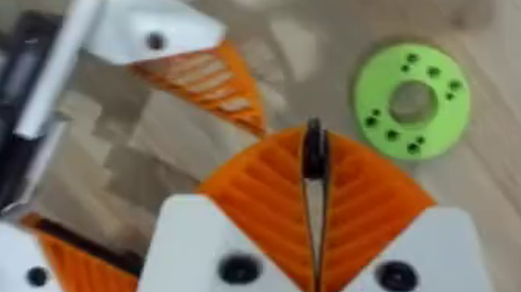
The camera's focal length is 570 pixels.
Question: In the real world, how wide is the lime-green disc @ <412, 100>? A rough figure will do. Write numbers in words.
Answer: nine centimetres

Question: What's the depth to the lime-green disc @ <412, 100>? A rough figure will do. Write numbers in words.
Answer: forty-five centimetres

